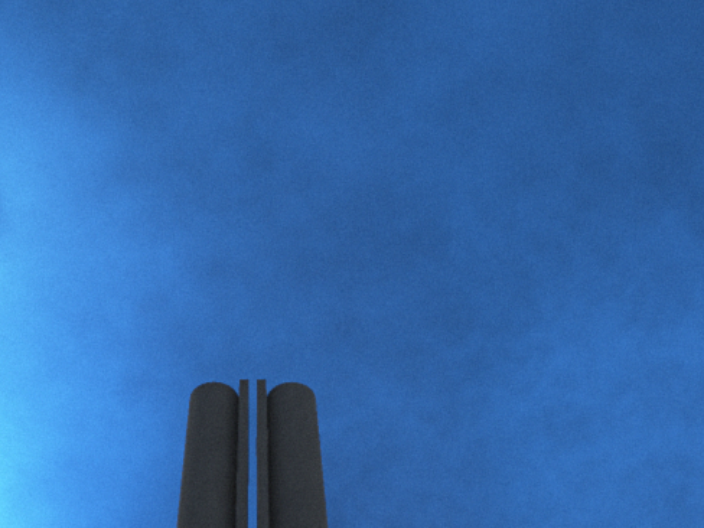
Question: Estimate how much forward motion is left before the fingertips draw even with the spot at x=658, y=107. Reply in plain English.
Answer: The axial distance from the jaws to the spot at x=658, y=107 is 252 mm.

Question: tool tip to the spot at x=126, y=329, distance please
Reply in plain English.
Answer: Distance from the fingertips to the spot at x=126, y=329: 267 mm.

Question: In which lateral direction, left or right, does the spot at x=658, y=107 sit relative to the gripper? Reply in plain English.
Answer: Aligning the TCP with the spot at x=658, y=107 requires a shift to the right.

